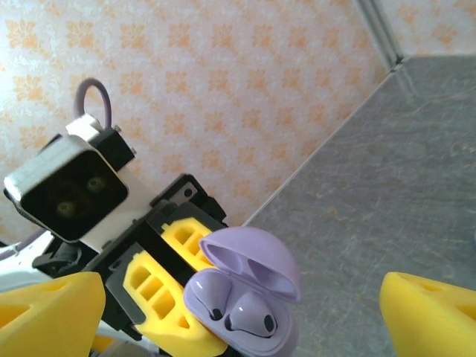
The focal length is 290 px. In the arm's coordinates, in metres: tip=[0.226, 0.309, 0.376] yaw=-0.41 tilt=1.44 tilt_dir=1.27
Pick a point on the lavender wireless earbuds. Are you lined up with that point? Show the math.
Lavender wireless earbuds: pixel (249, 321)
Going straight down, the gripper lands at: (274, 309)
Gap right in the picture ≈ -0.009 m
Gap up in the picture ≈ -0.003 m
Picture right, in the arm's axes = (cos(yaw), sin(yaw)) = (cos(-0.41), sin(-0.41)) = (0.917, -0.399)
Picture up, in the arm's axes = (-sin(yaw), cos(yaw)) = (0.399, 0.917)
Move = gap right × picture right + gap up × picture up = -0.009 × (0.917, -0.399) + (-0.003) × (0.399, 0.917) = (-0.009, 0.001) m
New position = tip + move = (0.226, 0.309) + (-0.009, 0.001) = (0.217, 0.310) m
Distance to move = √((-0.009)² + 0.001²) = 0.009 m
Lined up (within 0.02 m)? 0.009 < 0.02, so yes
